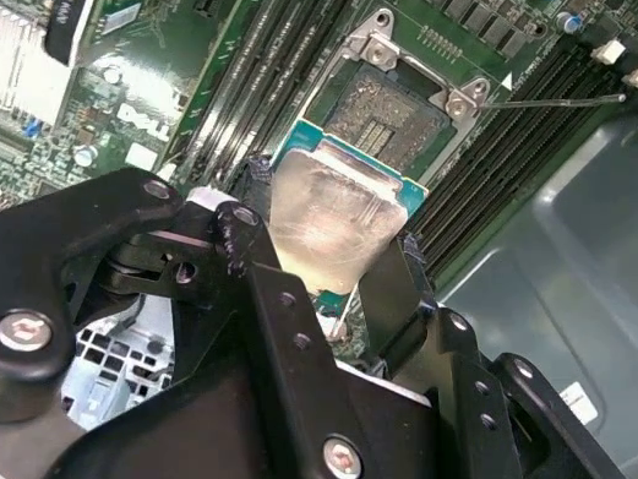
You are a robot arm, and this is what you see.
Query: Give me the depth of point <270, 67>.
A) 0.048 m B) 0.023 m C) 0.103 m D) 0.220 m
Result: D
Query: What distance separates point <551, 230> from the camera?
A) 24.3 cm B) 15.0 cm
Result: A
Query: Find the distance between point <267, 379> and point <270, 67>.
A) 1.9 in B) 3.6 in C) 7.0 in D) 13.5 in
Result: C
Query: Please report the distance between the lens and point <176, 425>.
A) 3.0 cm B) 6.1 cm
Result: B
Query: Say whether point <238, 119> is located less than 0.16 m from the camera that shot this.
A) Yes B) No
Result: B
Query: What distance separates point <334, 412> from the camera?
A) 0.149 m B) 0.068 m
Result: B
